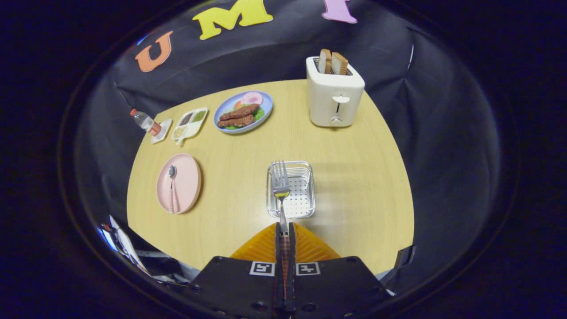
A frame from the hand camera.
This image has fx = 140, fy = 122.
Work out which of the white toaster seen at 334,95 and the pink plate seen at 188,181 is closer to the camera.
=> white toaster
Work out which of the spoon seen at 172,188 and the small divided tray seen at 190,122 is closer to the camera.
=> spoon
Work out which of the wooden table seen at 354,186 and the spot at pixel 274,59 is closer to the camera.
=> wooden table seen at 354,186
